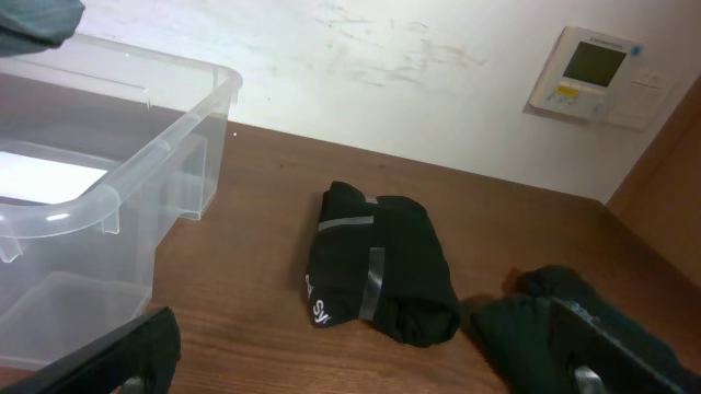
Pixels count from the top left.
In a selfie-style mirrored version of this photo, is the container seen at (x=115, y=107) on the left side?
no
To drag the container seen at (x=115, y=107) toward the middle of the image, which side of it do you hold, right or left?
right
